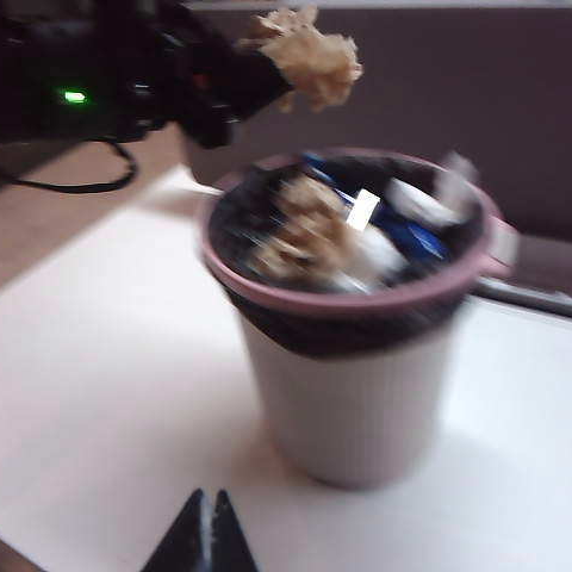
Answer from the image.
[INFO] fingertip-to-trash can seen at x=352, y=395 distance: 368 mm
